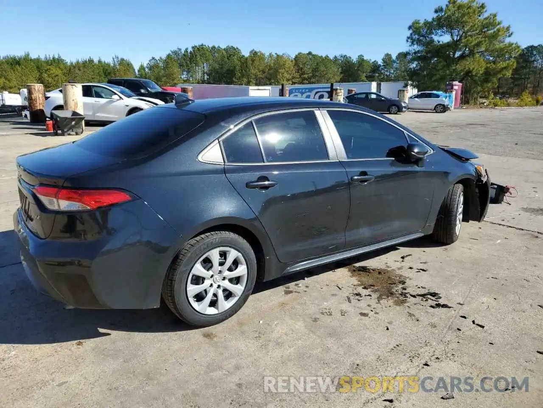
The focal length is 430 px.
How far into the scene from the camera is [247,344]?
9.68ft

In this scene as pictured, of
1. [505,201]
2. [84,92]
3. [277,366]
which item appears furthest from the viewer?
[84,92]

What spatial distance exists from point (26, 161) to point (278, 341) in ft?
7.30

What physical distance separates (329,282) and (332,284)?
50 mm

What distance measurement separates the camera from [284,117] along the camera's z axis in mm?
3521

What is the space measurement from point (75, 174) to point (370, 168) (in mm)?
2398

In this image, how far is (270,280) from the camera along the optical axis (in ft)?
13.0

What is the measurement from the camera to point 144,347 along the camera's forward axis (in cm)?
289

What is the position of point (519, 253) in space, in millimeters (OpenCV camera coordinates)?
(2672, 532, 4676)

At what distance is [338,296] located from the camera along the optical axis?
363cm

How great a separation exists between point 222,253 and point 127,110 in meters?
13.7

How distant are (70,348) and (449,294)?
9.77 ft

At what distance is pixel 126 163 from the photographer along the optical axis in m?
2.84

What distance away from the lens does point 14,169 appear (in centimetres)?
840

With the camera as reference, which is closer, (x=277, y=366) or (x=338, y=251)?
(x=277, y=366)

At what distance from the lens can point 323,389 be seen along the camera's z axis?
253 cm

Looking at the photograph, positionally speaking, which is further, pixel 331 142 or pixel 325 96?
pixel 325 96

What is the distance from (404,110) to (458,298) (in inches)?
1150

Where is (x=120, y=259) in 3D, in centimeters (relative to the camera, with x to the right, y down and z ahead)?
(-93, 34, 267)

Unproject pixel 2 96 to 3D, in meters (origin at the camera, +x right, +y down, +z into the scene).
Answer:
(-14.78, -5.89, 23.91)

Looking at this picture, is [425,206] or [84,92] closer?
[425,206]

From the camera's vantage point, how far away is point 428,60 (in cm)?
5259

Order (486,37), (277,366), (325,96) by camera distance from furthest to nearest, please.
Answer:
(486,37)
(325,96)
(277,366)
